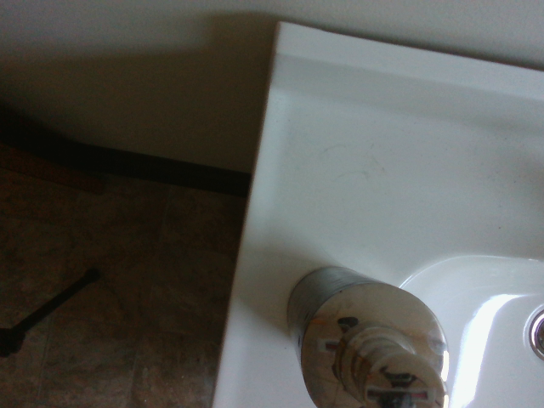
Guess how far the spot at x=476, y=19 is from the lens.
0.300 m.
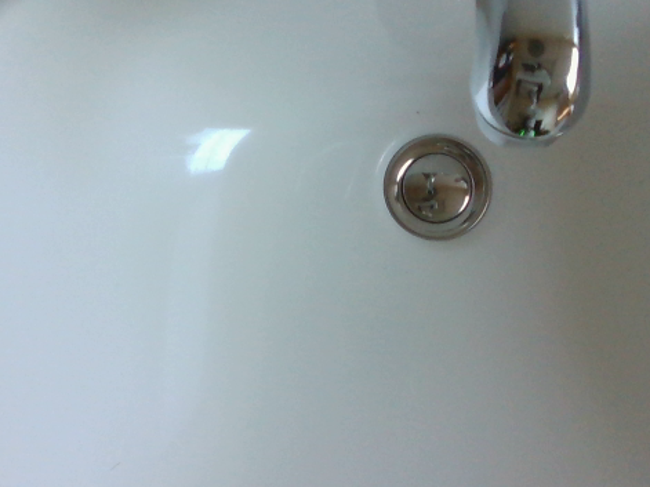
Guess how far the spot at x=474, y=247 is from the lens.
0.429 m.
